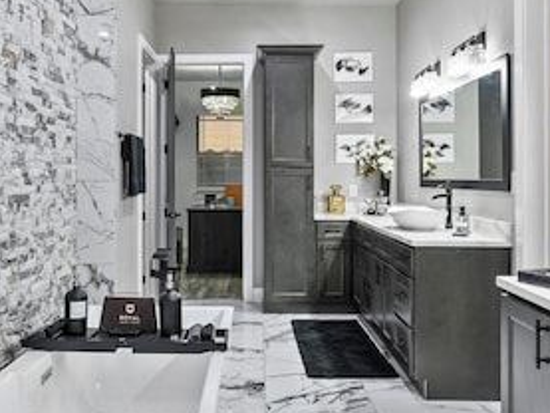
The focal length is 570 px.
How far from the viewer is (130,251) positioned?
4.53 meters

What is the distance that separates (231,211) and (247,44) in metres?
2.85

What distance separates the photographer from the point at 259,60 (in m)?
5.60

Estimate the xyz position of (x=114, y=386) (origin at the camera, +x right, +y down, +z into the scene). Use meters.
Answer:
(-0.65, 0.72, 2.33)

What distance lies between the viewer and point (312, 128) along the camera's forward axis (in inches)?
212

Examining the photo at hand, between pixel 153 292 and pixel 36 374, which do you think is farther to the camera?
pixel 153 292

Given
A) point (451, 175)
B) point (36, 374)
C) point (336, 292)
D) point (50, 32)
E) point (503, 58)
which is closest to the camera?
point (36, 374)

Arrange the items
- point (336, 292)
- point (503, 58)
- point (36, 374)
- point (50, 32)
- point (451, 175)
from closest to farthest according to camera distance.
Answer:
point (36, 374) → point (50, 32) → point (503, 58) → point (451, 175) → point (336, 292)

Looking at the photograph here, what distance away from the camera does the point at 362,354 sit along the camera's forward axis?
165 inches

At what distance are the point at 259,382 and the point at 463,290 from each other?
136 cm

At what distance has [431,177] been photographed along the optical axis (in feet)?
15.4

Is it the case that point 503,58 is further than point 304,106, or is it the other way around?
point 304,106

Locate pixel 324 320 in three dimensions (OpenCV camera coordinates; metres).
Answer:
(0.43, 1.00, 5.16)

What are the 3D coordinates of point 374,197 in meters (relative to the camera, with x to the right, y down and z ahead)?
(0.98, -0.10, 5.78)

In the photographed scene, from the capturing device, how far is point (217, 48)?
222 inches

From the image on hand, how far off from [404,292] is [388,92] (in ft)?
9.05

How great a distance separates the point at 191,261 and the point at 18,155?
5.93 m

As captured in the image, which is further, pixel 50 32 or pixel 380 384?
pixel 380 384

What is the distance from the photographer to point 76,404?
2289 mm

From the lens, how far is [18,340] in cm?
229

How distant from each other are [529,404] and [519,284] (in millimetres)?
396

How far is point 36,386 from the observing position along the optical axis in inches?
83.6

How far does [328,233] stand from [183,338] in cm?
309
